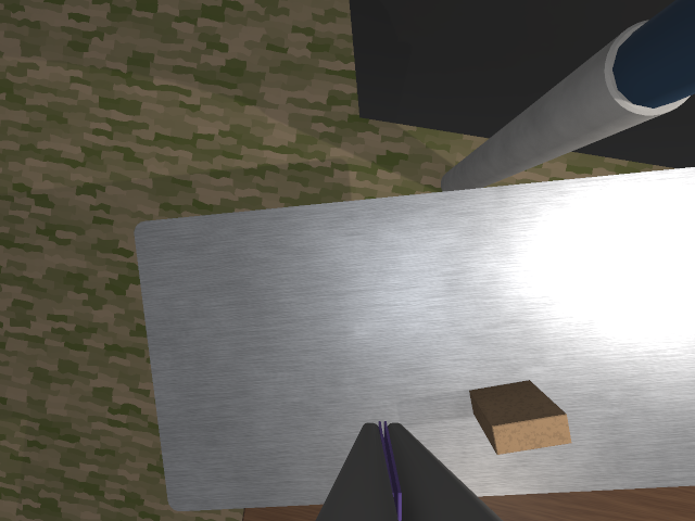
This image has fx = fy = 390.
How far to go forward till I'm level with the box at (x=519, y=417)? Reply in plain English.
Projected onto the approach axis, the distance from the fingertips to the box at (x=519, y=417) comes to 23.3cm.
Find the left/right offset of the box at (x=519, y=417) relative to the tips of the gripper. Reply in plain English.
Laterally, the box at (x=519, y=417) lies away from the gripper tips by 14.3cm right.
Could you tell me how far to the left or right the spot at (x=674, y=250) is from the fingers? Reply in plain English.
Taken left-right from the claw, the spot at (x=674, y=250) is located 32.6cm right.
How far would the fingers have to move in a straight line to touch the spot at (x=412, y=275)? Reply in plain English.
Distance from the claw tips to the spot at (x=412, y=275) is estimated at 31.5cm.
how far ahead along the gripper direction is the spot at (x=202, y=229)
Reply in plain English.
In the pointing direction, the distance still to close between the jaws and the spot at (x=202, y=229) is 32.0cm.
